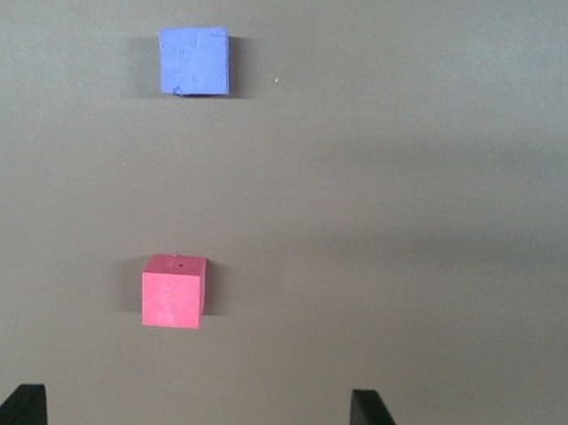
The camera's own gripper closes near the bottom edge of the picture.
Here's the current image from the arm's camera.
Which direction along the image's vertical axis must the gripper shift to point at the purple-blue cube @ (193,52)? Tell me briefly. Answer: Needs to go up.
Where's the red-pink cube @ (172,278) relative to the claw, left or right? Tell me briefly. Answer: Left, no doubt.
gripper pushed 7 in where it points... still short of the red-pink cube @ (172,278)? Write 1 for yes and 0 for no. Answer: 1
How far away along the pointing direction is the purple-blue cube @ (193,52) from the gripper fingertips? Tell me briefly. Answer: Around 12.8 in to go.
